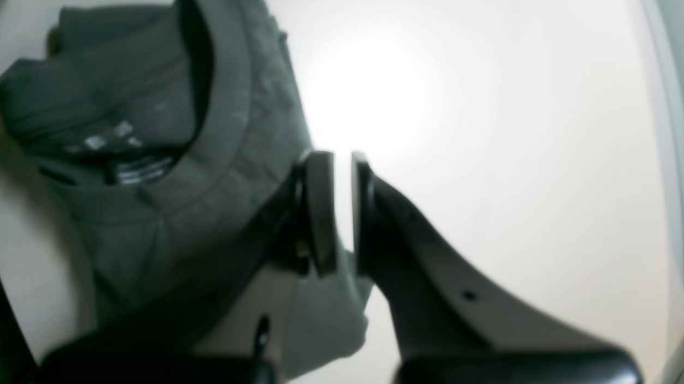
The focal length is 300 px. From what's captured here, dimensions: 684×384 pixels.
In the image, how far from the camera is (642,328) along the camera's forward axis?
38.4cm

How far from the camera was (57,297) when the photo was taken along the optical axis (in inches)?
6.49

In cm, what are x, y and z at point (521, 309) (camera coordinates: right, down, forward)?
(3.2, 2.1, 5.3)

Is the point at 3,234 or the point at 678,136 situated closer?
the point at 3,234

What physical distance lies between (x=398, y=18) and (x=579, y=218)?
0.284 meters

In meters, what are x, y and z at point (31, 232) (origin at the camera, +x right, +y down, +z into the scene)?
(-0.168, 0.022, 0.160)

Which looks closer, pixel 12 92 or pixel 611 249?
pixel 12 92

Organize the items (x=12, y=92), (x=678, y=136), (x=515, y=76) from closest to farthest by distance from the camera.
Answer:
(x=12, y=92) < (x=515, y=76) < (x=678, y=136)

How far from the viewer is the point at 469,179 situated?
264mm

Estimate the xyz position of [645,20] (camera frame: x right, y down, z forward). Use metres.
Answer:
(0.361, -0.204, 0.349)

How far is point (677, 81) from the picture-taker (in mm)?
380

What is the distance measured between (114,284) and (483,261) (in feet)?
0.902

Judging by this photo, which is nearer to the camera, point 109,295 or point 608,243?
point 109,295

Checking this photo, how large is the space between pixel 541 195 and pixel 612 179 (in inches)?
4.65

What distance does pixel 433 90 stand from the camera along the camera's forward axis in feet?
0.808

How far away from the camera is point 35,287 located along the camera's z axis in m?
0.161

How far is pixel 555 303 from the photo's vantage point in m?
0.316

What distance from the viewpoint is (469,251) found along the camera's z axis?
0.878ft

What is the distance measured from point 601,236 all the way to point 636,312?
136 mm

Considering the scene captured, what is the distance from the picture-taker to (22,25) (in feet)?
0.520

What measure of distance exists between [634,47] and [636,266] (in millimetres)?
264

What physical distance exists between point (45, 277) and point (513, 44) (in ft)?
1.269

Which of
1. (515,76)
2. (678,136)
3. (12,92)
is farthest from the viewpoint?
(678,136)
